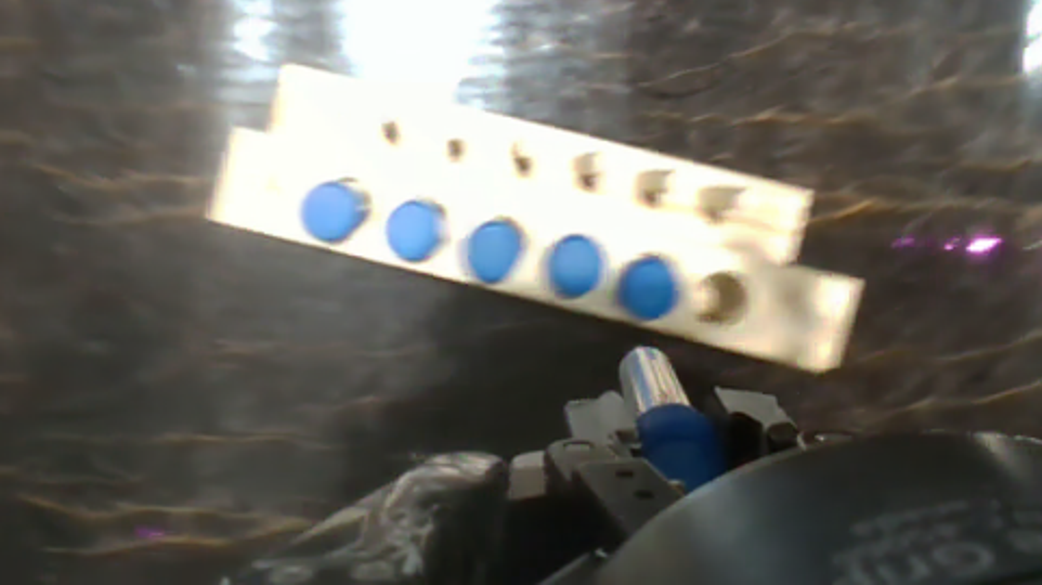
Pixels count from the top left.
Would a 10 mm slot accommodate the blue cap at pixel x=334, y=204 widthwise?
No
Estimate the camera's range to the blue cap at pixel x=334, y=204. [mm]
Somewhere near 320 mm.
